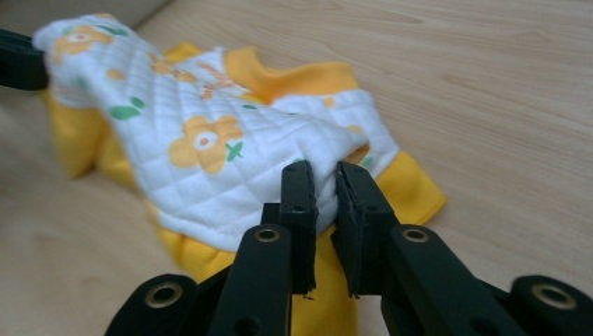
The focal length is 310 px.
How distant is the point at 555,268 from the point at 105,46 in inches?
9.62

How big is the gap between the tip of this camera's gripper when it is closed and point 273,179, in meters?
0.02

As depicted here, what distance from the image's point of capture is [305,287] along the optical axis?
0.08m

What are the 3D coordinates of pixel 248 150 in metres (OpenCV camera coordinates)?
(-0.019, -0.007, 0.122)

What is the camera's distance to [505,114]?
0.18m

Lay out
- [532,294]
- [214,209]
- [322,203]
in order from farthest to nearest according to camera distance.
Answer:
[214,209], [322,203], [532,294]

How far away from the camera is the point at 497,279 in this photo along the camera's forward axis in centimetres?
13.2

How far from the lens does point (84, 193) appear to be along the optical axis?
0.680 feet

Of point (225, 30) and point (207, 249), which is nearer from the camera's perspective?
point (207, 249)

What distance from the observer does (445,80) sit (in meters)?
0.20

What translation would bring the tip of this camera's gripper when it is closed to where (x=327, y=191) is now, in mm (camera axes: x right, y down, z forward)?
(2, 2, -7)

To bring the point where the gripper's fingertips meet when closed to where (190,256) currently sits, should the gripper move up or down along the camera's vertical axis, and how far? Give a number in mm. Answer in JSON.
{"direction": "down", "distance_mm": 33}

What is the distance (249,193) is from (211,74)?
4.75 inches

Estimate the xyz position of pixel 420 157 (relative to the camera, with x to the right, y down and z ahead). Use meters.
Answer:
(0.070, -0.006, 0.172)

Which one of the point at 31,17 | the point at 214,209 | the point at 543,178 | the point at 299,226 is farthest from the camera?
the point at 31,17

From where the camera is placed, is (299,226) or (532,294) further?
(299,226)

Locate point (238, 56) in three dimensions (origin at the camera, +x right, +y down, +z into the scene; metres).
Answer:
(-0.041, -0.080, 0.219)

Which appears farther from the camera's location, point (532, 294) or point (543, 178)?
point (543, 178)

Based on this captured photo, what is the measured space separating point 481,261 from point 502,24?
0.18 metres

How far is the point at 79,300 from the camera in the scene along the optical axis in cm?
16.5

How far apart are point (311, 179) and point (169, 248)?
0.09 meters

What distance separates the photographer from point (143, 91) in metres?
0.15

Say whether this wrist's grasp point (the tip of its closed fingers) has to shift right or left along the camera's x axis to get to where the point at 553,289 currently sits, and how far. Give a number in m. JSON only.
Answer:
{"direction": "right", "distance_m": 0.037}

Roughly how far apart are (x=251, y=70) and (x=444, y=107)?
126 mm

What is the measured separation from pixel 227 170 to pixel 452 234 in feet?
0.36

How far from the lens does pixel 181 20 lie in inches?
12.30

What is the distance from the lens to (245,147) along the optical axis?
0.404ft
